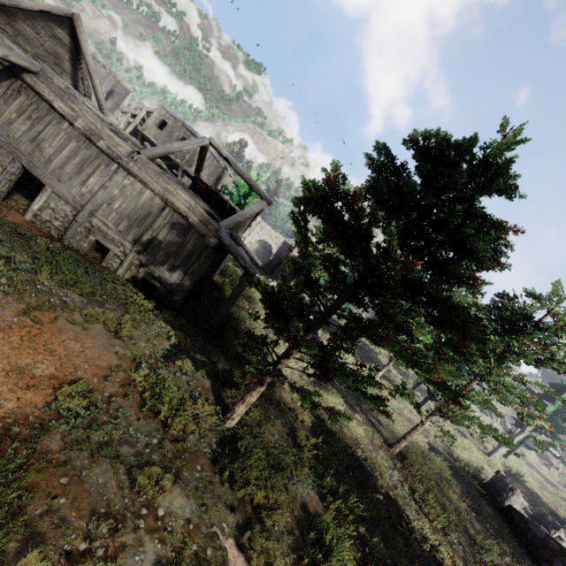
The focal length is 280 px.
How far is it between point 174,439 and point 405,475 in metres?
11.6

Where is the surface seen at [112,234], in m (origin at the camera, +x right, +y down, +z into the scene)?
(-7.08, -2.01, 11.77)

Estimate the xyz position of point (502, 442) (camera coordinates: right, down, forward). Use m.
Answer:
(8.94, 6.50, 11.52)

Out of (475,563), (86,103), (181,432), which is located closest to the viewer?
(181,432)

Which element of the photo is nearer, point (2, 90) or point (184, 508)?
point (184, 508)

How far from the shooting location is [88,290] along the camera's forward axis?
9055 millimetres

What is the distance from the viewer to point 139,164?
38.1 ft

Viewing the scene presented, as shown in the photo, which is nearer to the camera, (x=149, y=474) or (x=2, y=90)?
(x=149, y=474)

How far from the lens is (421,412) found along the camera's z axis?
46.9ft

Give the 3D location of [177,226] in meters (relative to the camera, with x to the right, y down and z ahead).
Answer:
(-4.47, -2.38, 11.97)

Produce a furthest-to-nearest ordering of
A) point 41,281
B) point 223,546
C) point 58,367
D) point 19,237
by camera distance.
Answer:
point 19,237
point 41,281
point 58,367
point 223,546

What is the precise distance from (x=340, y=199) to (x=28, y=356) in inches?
301

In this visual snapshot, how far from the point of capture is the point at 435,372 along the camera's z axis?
16.8 ft

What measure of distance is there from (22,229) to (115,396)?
8.42m

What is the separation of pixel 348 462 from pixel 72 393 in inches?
363

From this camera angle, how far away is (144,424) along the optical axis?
670cm

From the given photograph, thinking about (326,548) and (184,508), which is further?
(326,548)

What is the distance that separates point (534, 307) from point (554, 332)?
49.8 inches

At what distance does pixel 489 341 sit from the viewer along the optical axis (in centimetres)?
551

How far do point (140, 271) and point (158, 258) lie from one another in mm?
940

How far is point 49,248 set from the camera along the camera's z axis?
10695mm

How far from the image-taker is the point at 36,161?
11.3 m

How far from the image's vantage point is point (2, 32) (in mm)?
12883
